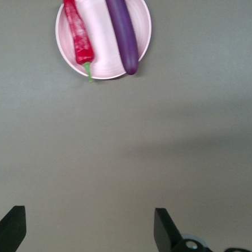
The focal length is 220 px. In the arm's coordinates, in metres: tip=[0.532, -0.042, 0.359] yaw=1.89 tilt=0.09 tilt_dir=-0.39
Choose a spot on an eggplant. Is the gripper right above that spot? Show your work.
Eggplant: pixel (121, 31)
Spot straight below the gripper: (108, 140)
Error right in the picture ≈ 0.032 m
Error up in the picture ≈ 0.225 m
Picture right, in the arm's axes = (cos(yaw), sin(yaw)) = (cos(1.89), sin(1.89)) = (-0.314, 0.949)
Picture up, in the arm's axes = (-sin(yaw), cos(yaw)) = (-0.949, -0.314)
Move = error right · picture right + error up · picture up = 0.032 · (-0.314, 0.949) + 0.225 · (-0.949, -0.314) = (-0.224, -0.040) m
New position = tip + move = (0.532, -0.042) + (-0.224, -0.040) = (0.308, -0.082) m
Distance to move = √((-0.224)² + (-0.040)²) = 0.228 m
Lined up (within 0.02 m)? 0.228 ≥ 0.02, so no
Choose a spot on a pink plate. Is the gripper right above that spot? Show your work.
Pink plate: pixel (103, 59)
Spot straight below the gripper: (108, 140)
Error right in the picture ≈ -0.007 m
Error up in the picture ≈ 0.183 m
Picture right, in the arm's axes = (cos(yaw), sin(yaw)) = (cos(1.89), sin(1.89)) = (-0.314, 0.949)
Picture up, in the arm's axes = (-sin(yaw), cos(yaw)) = (-0.949, -0.314)
Move = error right · picture right + error up · picture up = -0.007 · (-0.314, 0.949) + 0.183 · (-0.949, -0.314) = (-0.171, -0.064) m
New position = tip + move = (0.532, -0.042) + (-0.171, -0.064) = (0.361, -0.106) m
Distance to move = √((-0.171)² + (-0.064)²) = 0.183 m
Lined up (within 0.02 m)? 0.183 ≥ 0.02, so no
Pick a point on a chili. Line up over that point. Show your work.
Chili: pixel (79, 36)
Spot straight below the gripper: (108, 140)
Error right in the picture ≈ -0.055 m
Error up in the picture ≈ 0.225 m
Picture right, in the arm's axes = (cos(yaw), sin(yaw)) = (cos(1.89), sin(1.89)) = (-0.314, 0.949)
Picture up, in the arm's axes = (-sin(yaw), cos(yaw)) = (-0.949, -0.314)
Move = error right · picture right + error up · picture up = -0.055 · (-0.314, 0.949) + 0.225 · (-0.949, -0.314) = (-0.196, -0.123) m
New position = tip + move = (0.532, -0.042) + (-0.196, -0.123) = (0.336, -0.165) m
Distance to move = √((-0.196)² + (-0.123)²) = 0.231 m
Lined up already (within 0.02 m)? 0.231 ≥ 0.02, so no
